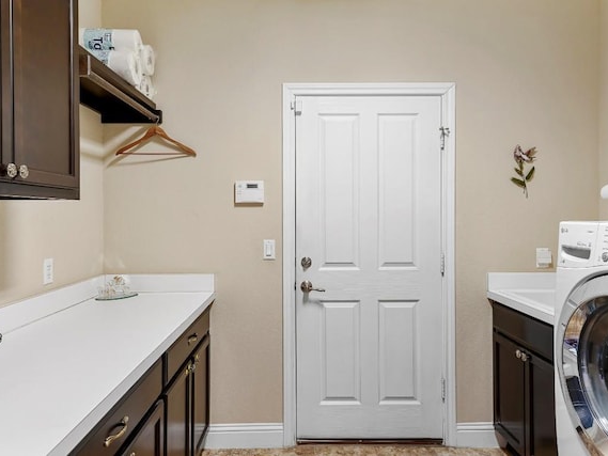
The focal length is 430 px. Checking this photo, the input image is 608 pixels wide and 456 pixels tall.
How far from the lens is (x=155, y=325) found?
1.64 m

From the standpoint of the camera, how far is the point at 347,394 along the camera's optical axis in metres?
2.49

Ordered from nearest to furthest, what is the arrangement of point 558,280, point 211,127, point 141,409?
point 141,409 → point 558,280 → point 211,127

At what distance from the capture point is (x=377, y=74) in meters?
2.47

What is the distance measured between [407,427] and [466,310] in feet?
2.52

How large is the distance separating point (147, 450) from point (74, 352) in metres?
0.40

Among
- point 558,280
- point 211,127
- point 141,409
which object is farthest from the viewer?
point 211,127

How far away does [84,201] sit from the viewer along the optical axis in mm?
2250

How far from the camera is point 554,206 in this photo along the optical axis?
253 cm

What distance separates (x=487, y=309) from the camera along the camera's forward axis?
2506 millimetres

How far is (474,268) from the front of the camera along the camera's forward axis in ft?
8.23

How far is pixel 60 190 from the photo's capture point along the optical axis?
4.51ft

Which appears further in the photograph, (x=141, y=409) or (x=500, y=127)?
(x=500, y=127)

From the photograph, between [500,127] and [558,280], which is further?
[500,127]

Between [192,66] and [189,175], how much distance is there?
0.63 meters

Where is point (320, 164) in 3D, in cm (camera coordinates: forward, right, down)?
(247, 9, -37)

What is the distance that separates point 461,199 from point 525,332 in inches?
31.8

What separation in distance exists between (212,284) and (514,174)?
74.0 inches

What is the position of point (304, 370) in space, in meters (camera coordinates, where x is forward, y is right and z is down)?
(2.48, 0.00, 0.83)

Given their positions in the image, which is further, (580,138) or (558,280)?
(580,138)

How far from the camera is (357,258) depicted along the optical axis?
2486 mm

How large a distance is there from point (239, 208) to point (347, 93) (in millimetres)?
911

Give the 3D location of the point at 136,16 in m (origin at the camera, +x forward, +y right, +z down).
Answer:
(2.43, -0.97, -1.22)
